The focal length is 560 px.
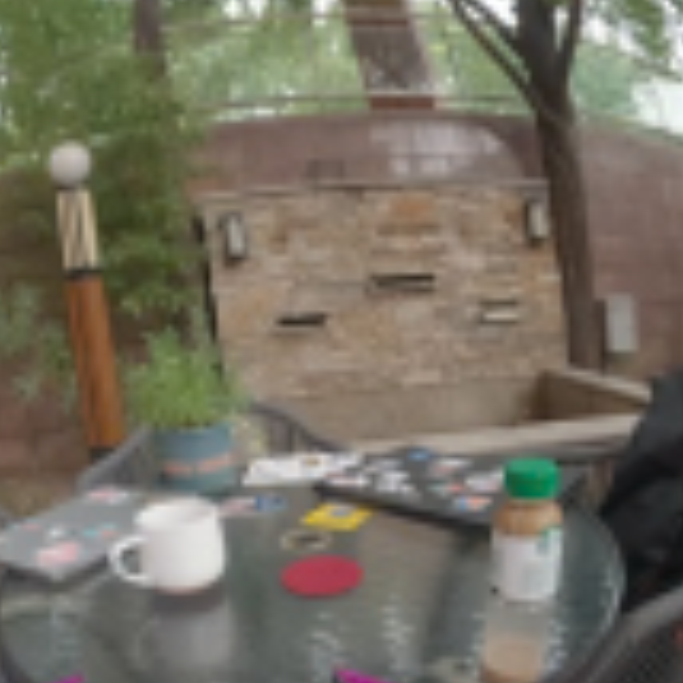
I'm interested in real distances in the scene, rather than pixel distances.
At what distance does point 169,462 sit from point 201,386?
0.14 m

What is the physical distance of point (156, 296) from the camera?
3162 mm

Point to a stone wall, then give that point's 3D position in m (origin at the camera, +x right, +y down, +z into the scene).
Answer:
(386,264), at (0.321, -0.533, 3.837)

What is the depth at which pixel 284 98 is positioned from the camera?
12.234ft

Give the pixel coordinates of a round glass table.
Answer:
(245, 660)

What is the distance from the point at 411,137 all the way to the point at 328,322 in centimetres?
152.2

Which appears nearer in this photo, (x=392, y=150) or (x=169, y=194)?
(x=169, y=194)

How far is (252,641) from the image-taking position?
1.443 feet

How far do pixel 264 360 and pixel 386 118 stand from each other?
1.99 metres

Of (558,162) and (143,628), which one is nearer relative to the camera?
(143,628)

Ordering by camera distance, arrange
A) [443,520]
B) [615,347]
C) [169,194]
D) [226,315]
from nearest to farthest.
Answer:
[443,520]
[169,194]
[226,315]
[615,347]

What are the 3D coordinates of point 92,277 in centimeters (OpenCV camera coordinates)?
(-125.2, -37.1, 268.4)

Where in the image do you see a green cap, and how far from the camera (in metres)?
(532, 481), 0.348 metres

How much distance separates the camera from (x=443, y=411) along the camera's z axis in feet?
13.02

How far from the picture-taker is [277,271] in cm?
370.5

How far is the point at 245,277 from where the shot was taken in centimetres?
366.7

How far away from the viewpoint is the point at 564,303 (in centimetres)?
409.6

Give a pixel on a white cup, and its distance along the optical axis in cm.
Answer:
(175,545), 52.1 cm

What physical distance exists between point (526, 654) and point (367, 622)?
167mm

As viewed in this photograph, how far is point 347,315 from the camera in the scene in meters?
3.81

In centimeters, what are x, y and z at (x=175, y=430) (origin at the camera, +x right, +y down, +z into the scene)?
(-26.3, 14.0, 85.7)
